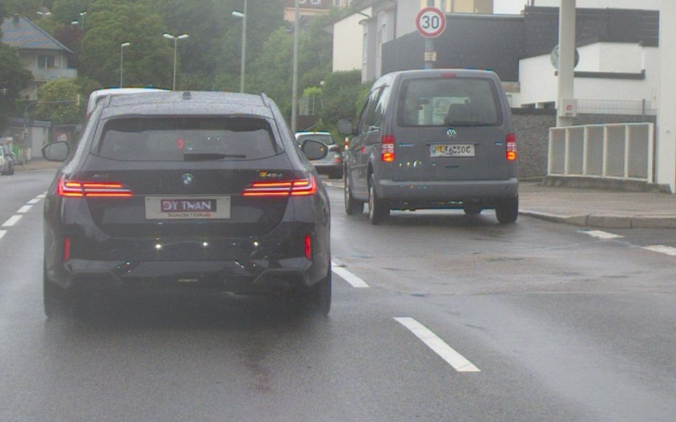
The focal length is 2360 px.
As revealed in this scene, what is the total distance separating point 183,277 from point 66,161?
312 centimetres

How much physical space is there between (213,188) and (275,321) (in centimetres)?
89

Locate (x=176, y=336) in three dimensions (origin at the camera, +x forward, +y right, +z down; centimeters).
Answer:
(1442, -98, 76)

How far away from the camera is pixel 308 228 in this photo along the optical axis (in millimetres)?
14363

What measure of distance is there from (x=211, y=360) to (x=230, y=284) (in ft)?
1.57

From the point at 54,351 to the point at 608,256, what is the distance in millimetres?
8652

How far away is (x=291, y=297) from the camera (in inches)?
567

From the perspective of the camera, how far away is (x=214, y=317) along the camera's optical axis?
47.1ft

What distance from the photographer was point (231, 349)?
46.6 feet

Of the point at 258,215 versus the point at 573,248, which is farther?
the point at 573,248

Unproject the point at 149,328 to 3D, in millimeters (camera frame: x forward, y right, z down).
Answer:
(14396, -1152, 708)

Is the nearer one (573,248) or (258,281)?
(258,281)

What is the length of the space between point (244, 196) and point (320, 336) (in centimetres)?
97

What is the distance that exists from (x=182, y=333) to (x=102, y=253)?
714mm

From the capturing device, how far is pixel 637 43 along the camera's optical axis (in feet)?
195

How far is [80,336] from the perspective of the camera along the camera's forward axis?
14.4 meters

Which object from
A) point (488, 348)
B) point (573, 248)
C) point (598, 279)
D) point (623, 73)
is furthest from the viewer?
point (623, 73)

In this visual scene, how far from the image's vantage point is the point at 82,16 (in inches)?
561

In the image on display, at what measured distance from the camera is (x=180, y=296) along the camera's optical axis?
14.4m

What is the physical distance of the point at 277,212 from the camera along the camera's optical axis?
14.4 metres

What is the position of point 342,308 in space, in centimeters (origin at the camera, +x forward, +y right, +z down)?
(1448, 3, 59)

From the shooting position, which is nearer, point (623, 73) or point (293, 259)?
point (293, 259)

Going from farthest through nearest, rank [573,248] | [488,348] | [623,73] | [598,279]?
[623,73] → [573,248] → [598,279] → [488,348]
